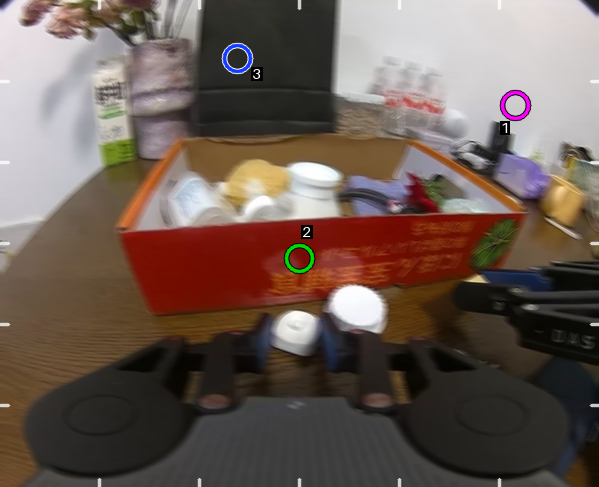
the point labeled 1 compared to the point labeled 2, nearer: the point labeled 2
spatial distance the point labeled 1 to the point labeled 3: 84.5 cm
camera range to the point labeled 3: 40.9 cm
